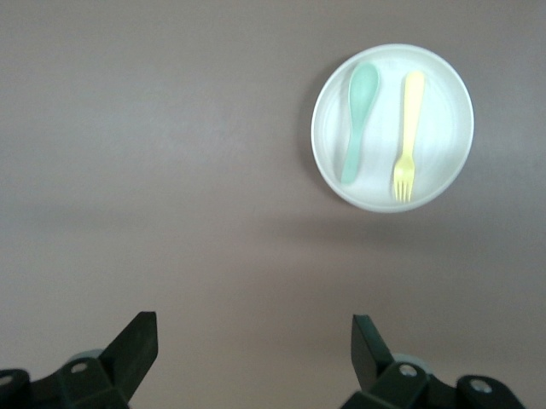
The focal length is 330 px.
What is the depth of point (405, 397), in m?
0.091
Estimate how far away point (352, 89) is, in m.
0.407
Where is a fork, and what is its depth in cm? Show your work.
Position in the image: (404, 168)
Edge pixels: (400, 200), (416, 71)
Size in pixels = √((416 − 400)² + (200 − 71)²) = 130 px
Real size ≈ 16.3 cm
Depth = focal length × real size / size in pixels = 330 × 16.3 / 130 = 41.4 cm
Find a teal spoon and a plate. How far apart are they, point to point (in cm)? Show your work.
Teal spoon: pixel (364, 78), depth ≈ 40.4 cm
Plate: pixel (446, 118), depth ≈ 42.3 cm
Difference across the image ≈ 11.9 cm
Depth difference = 42.3 − 40.4 = 1.9 cm
Straight-line distance = √(difference across the image² + depth difference²) = √(11.9² + 1.9²) = 12.1 cm
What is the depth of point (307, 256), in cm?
46.0
